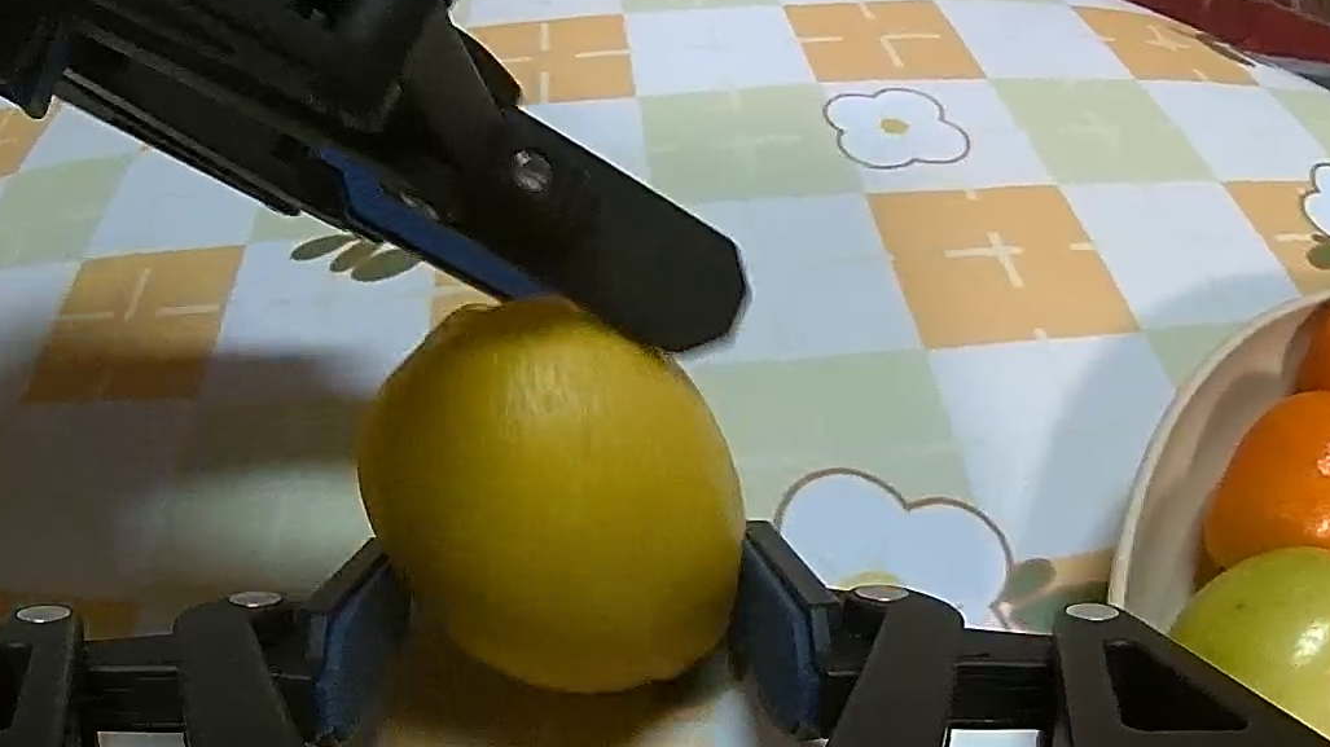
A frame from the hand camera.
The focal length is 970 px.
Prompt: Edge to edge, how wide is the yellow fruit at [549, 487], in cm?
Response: 5.5 cm

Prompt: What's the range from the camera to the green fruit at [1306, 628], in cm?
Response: 9.6 cm

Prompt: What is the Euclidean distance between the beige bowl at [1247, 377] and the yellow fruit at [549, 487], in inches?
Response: 5.5 in

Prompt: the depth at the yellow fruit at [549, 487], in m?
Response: 0.110 m

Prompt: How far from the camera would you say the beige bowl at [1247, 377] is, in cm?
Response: 15.2 cm

